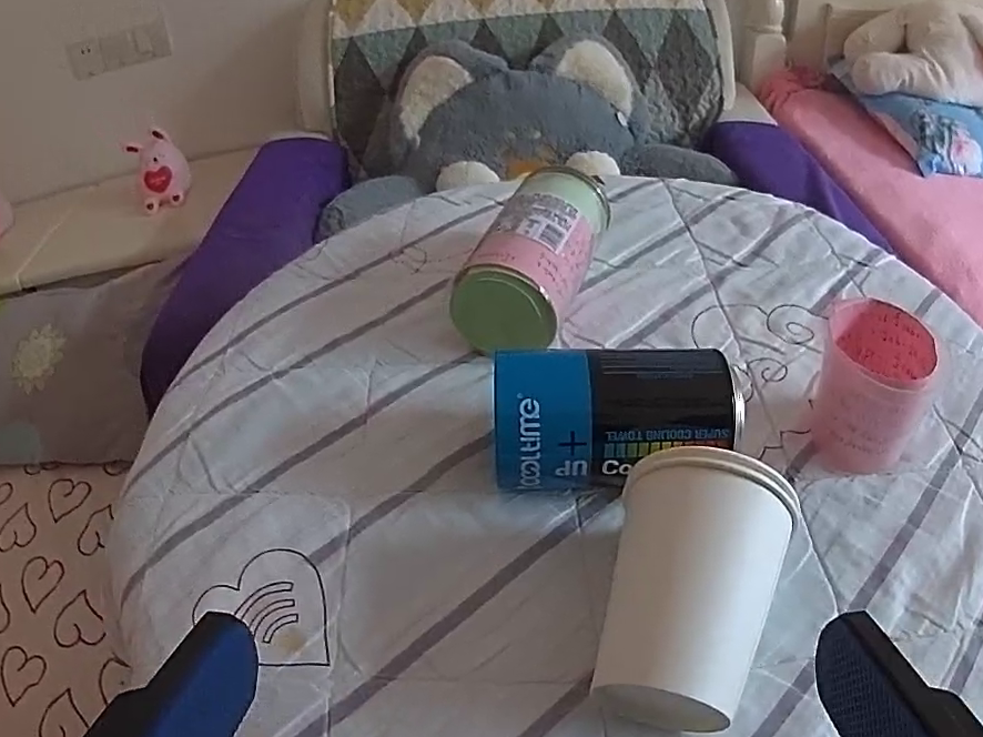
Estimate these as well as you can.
9 centimetres: is the green-and-pink can seen at (531, 264) wider than that? Answer: no
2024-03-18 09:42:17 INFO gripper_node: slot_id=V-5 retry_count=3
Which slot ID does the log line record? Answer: The log line records slot ID V-5.
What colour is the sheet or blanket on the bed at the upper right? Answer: Pink
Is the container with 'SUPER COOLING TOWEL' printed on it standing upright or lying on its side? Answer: It is lying on its side.
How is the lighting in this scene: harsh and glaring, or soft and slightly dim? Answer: Soft and slightly dim
